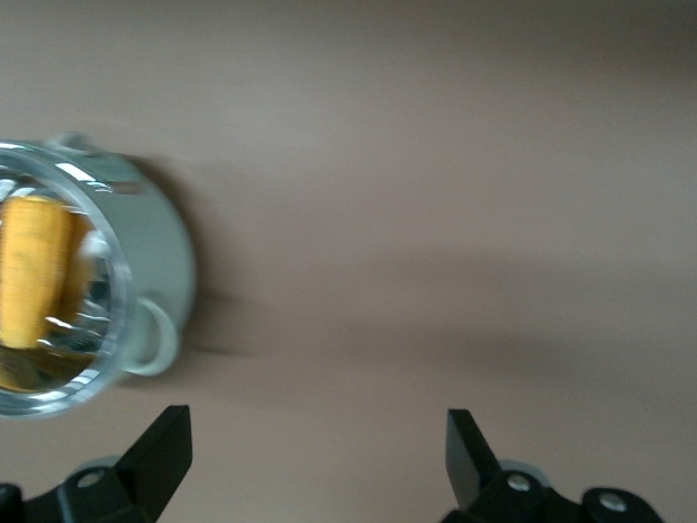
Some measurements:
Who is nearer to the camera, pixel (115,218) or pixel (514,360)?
pixel (115,218)
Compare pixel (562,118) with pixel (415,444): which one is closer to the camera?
pixel (562,118)
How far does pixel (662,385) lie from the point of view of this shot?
about 457 mm
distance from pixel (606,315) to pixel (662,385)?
about 99 mm
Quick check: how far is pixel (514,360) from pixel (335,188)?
about 269 mm
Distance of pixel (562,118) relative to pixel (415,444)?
about 385 mm
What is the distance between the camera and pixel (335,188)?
about 463 mm
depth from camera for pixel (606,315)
about 452 mm
